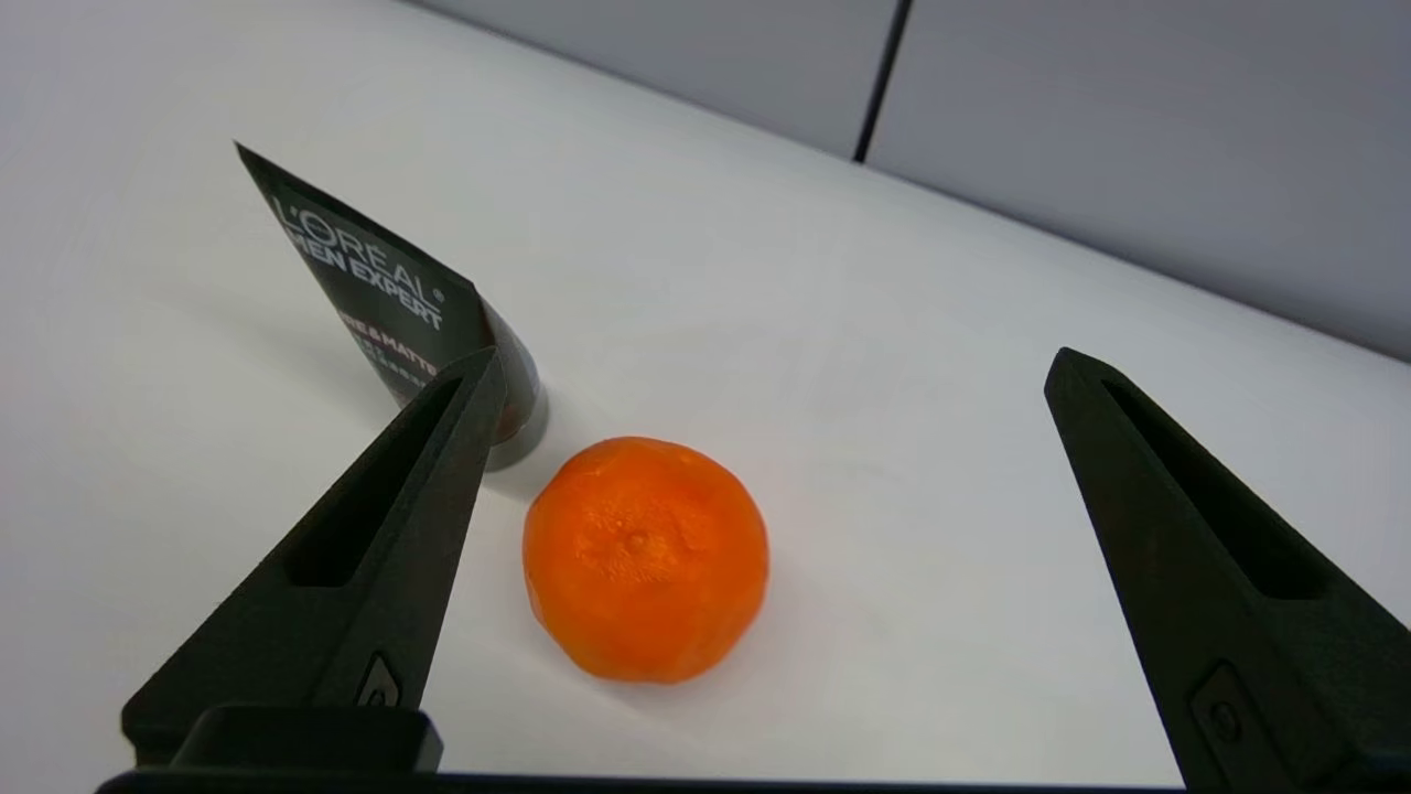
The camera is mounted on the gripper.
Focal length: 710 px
Question: the orange at (644, 525) how wide
I need it in centimeters.
Answer: 7.0 cm

